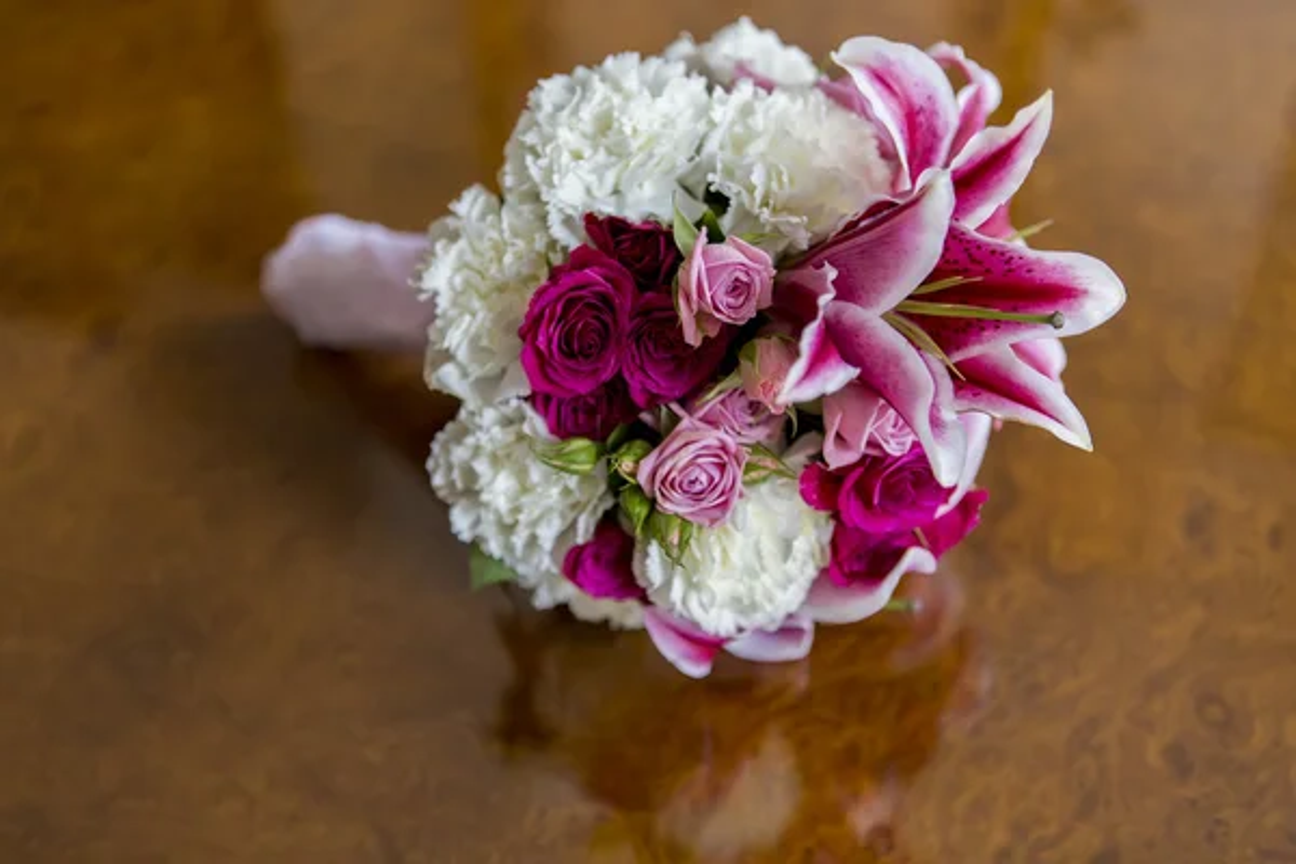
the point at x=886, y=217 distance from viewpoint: 0.70 metres
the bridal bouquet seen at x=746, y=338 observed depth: 0.74 metres
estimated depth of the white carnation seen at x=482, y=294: 0.76 metres
